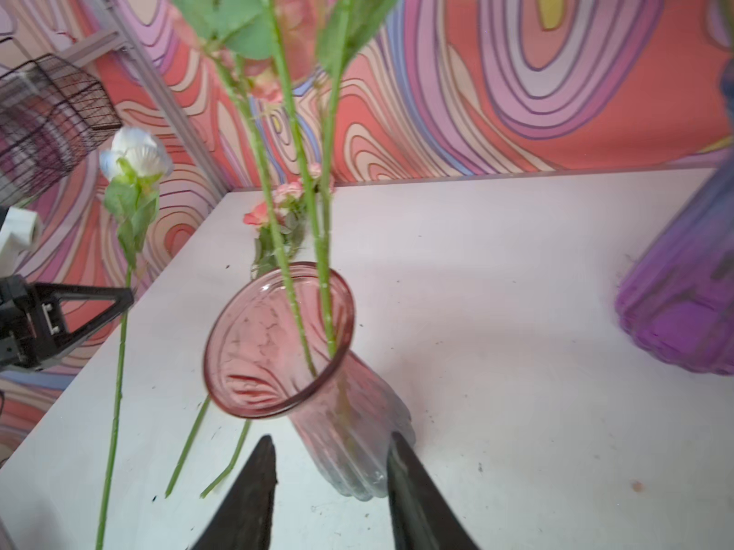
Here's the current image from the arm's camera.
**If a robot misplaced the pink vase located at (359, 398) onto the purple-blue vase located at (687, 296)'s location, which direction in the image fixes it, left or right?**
Left.

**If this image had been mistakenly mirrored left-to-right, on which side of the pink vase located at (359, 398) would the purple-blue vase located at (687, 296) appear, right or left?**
Left.

